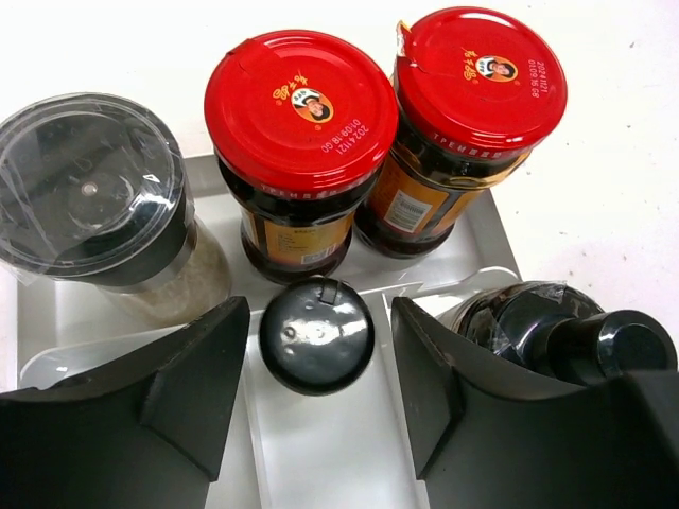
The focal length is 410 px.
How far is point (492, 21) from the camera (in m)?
0.158
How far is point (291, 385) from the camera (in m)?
0.137
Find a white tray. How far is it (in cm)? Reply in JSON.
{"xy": [318, 456], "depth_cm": 22.6}
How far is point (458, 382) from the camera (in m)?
0.075
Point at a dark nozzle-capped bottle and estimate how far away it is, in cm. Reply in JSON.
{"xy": [562, 329], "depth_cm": 13.0}
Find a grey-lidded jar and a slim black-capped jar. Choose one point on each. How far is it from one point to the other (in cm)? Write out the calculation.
Grey-lidded jar: at (90, 196), depth ≈ 12.3 cm
Slim black-capped jar: at (316, 337), depth ≈ 14.0 cm
Difference in the image plane ≈ 8.1 cm
Depth difference = 14.0 - 12.3 = 1.7 cm
Total distance = √(difference in the image plane² + depth difference²) = √(8.1² + 1.7²) = 8.3 cm
